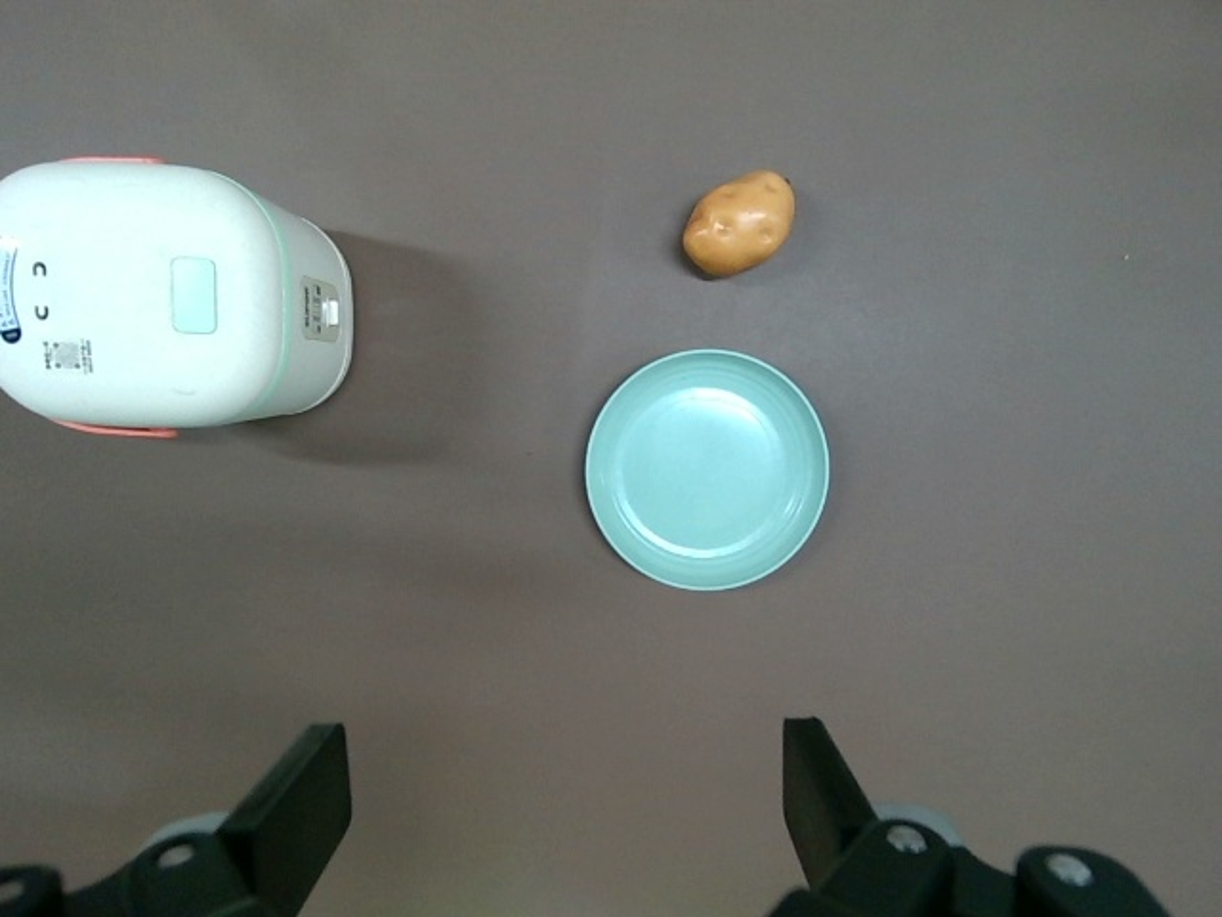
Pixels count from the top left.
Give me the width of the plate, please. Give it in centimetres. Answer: 20.1 centimetres
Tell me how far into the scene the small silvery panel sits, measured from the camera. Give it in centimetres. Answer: 52.5 centimetres
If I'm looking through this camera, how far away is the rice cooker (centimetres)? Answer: 43.6 centimetres
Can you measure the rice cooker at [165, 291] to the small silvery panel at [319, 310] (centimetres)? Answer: 10.5 centimetres
